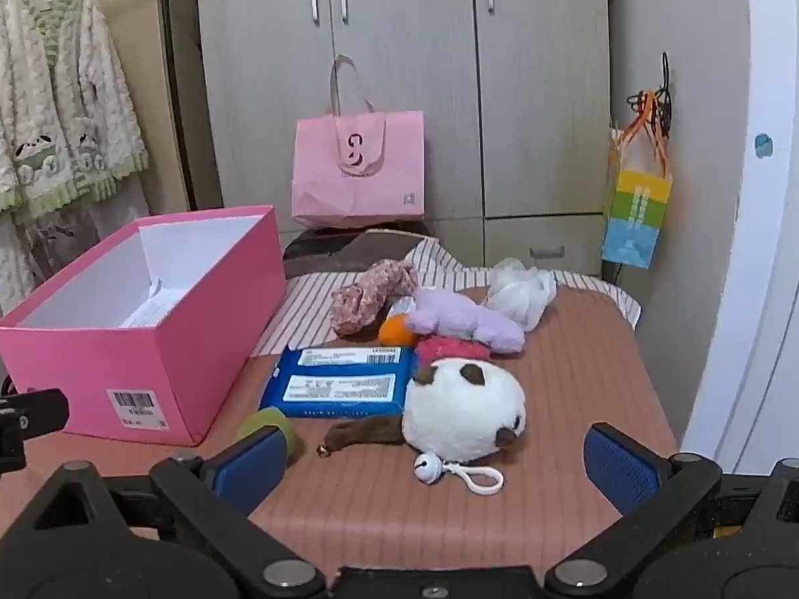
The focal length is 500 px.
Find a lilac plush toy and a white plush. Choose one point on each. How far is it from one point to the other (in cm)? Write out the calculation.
Lilac plush toy: pixel (443, 313), depth ~ 41.9 cm
White plush: pixel (454, 417), depth ~ 30.7 cm
Gap in the image plane ~ 6.8 cm
Depth gap = 41.9 - 30.7 = 11.2 cm
Distance = sqrt(gap in the image plane**2 + depth gap**2) = sqrt(6.8**2 + 11.2**2) = 13.1 cm
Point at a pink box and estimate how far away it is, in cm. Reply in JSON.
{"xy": [145, 331], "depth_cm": 29.3}
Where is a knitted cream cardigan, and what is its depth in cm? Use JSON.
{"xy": [53, 137], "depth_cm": 87.8}
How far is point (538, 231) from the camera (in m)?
1.315
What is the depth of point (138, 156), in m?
1.132
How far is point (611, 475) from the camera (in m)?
0.110
